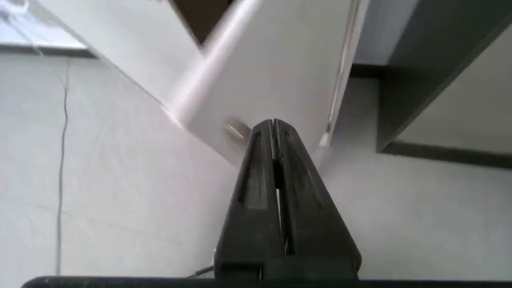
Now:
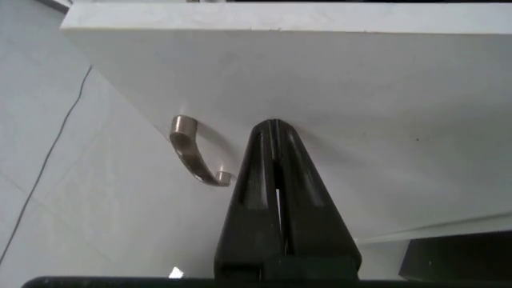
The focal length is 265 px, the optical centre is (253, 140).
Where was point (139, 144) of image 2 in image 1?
[132, 135]
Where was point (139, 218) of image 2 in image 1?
[155, 192]
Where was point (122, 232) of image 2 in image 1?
[145, 209]
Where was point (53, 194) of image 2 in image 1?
[78, 203]
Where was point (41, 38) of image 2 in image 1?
[11, 81]
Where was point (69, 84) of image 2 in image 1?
[53, 110]
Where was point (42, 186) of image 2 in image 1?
[66, 200]
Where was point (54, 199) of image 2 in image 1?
[80, 206]
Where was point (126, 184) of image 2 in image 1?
[134, 171]
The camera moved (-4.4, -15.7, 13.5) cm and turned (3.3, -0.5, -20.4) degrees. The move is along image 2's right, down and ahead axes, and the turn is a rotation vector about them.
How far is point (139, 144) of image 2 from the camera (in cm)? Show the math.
Same point in image 1: (132, 135)
Lens distortion: small
Without the rotation = (132, 135) rotated by (-3.3, 0.5, 20.4) degrees = (142, 109)
Disparity in y = 109 - 144 = -35 px
Pixels from centre = 109 - 140 = -31 px
Depth = (focal length * move down - pixels from centre * move ahead) / disparity = (265 * (-15.7) - (-31) * 13.5) / (-35) = (-4160.5 - (-418.5)) / (-35) = -3742 / (-35) = 106.9 cm
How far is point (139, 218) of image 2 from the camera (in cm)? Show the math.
Same point in image 1: (155, 192)
Lens distortion: small
Without the rotation = (155, 192) rotated by (-3.3, 0.5, 20.4) degrees = (142, 170)
Disparity in y = 170 - 218 = -48 px
Pixels from centre = 170 - 140 = 30 px
Depth = (focal length * move down - pixels from centre * move ahead) / disparity = (265 * (-15.7) - 30 * 13.5) / (-48) = (-4160.5 - 405) / (-48) = -4565.5 / (-48) = 95.1 cm
